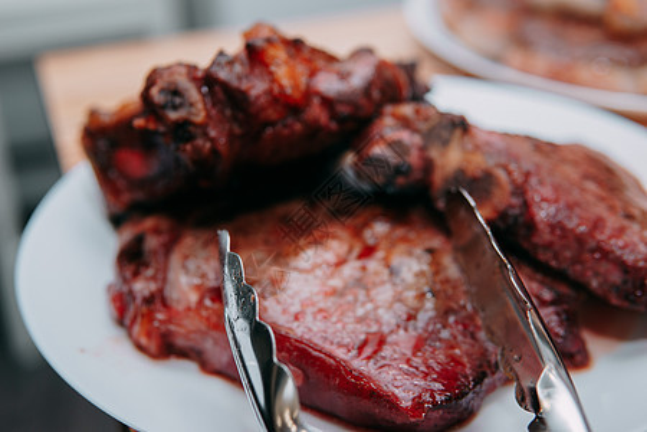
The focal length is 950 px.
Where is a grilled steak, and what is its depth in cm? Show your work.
Position in the image: (236, 117)
Opposite edges: (92, 160), (411, 68)
Apparent span = sqrt((411 - 92)^2 + (160 - 68)^2) = 332 px
Actual span ≈ 15.5 cm
Distance = focal length * actual span / apparent span = 950 * 15.5 / 332 = 44.4 cm
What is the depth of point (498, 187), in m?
0.43
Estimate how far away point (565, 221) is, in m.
0.42
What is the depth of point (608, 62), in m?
0.63
